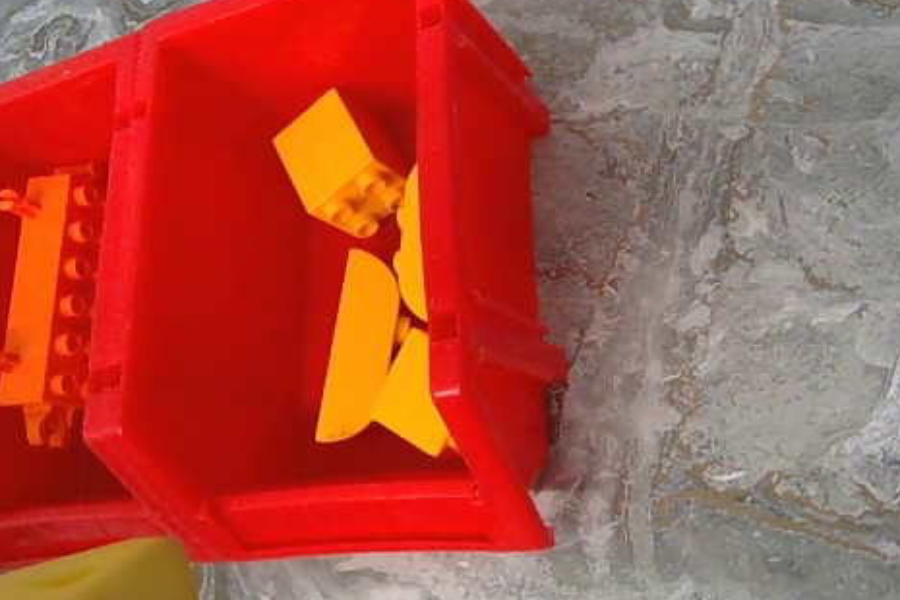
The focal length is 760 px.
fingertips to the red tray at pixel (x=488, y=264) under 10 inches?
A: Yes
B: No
A
